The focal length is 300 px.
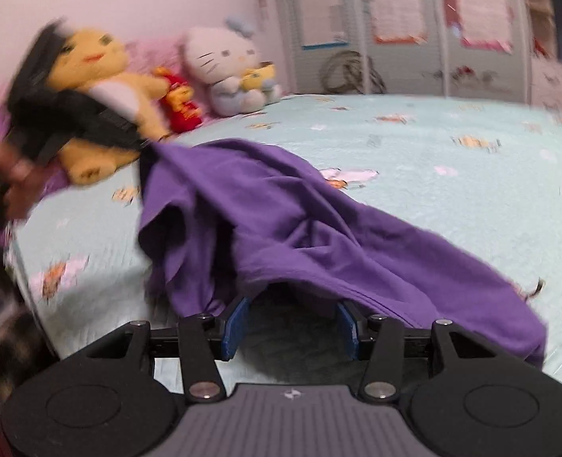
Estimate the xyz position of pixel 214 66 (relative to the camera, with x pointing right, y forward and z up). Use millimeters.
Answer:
(-330, 1275, 785)

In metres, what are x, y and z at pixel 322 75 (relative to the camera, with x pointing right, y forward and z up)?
(0.355, 2.361, 1.345)

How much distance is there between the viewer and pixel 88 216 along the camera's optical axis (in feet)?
1.913

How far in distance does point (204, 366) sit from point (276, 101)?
1.613 metres

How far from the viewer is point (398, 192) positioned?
1.457 ft

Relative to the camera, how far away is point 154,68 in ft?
3.929

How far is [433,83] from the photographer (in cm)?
191.9

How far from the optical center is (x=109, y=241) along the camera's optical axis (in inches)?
17.90

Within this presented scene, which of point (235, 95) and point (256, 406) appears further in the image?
point (235, 95)

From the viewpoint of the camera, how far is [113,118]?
0.201m

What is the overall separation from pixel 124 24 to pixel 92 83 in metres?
0.686

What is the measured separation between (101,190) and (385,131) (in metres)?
0.821

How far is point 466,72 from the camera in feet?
5.647

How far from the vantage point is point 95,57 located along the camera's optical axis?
76.2 centimetres

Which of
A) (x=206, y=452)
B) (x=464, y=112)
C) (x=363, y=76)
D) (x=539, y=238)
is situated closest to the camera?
(x=206, y=452)

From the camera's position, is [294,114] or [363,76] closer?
[294,114]

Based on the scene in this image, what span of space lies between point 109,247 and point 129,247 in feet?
0.162

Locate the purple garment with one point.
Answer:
(293,220)
